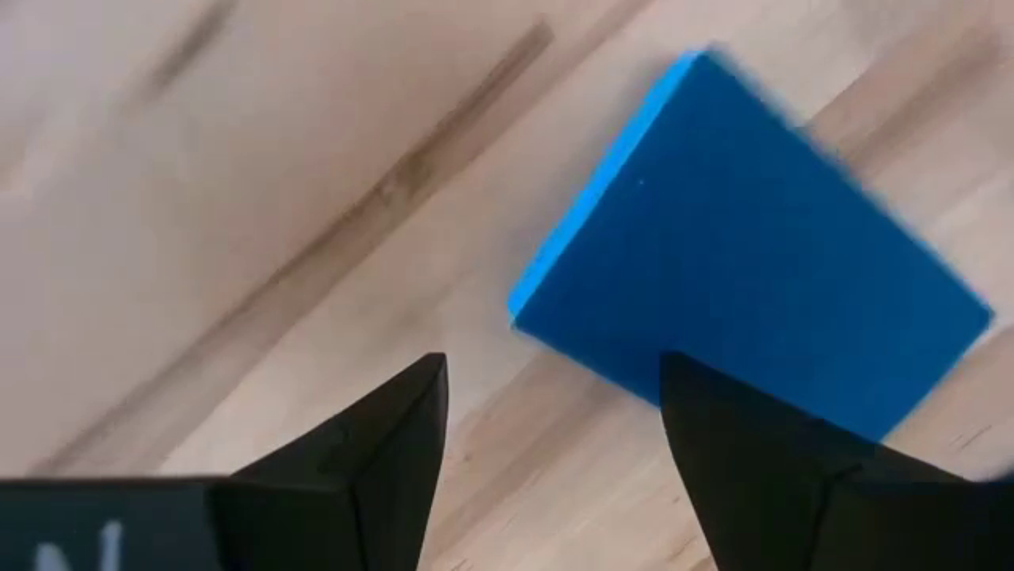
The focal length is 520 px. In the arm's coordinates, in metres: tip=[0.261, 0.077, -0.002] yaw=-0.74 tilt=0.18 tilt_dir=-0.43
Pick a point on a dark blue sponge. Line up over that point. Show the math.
Dark blue sponge: at (723, 256)
Going straight down, the gripper lands at: (546, 358)
Error right in the image ~ 0.032 m
Error up in the image ~ 0.027 m
Image right, in the arm's axes = (cos(yaw), sin(yaw)) = (cos(-0.74), sin(-0.74)) = (0.738, -0.674)
Image up, in the arm's axes = (-sin(yaw), cos(yaw)) = (0.674, 0.738)
Move = error right * image right + error up * image up = 0.032 * (0.738, -0.674) + 0.027 * (0.674, 0.738) = (0.042, -0.002) m
New position = tip + move = (0.261, 0.077) + (0.042, -0.002) = (0.303, 0.075) m
Length of the move = sqrt(0.042**2 + (-0.002)**2) = 0.042 m
Lined up before the move (within 0.02 m)? 0.042 >= 0.02, so no
